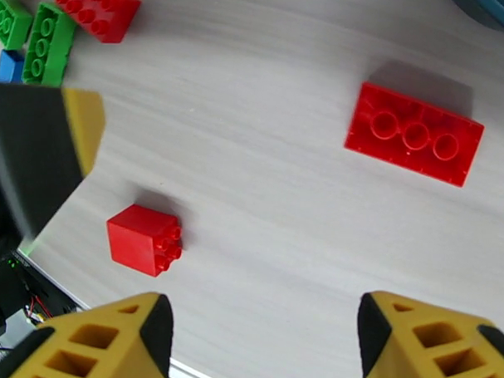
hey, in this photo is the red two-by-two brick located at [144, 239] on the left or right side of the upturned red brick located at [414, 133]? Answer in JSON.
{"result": "left"}
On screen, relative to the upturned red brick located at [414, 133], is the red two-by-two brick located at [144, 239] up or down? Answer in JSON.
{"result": "down"}
